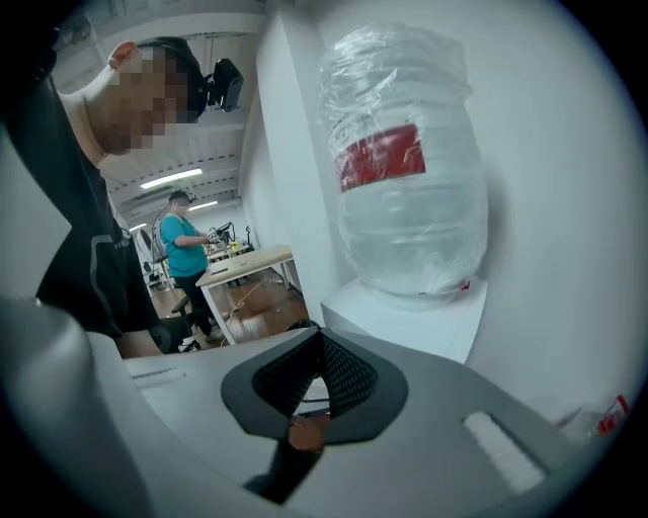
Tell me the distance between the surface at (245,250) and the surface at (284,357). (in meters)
3.22
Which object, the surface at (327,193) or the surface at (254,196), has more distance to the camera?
surface at (254,196)
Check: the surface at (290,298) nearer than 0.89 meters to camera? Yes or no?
no
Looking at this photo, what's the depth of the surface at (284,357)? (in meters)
0.07
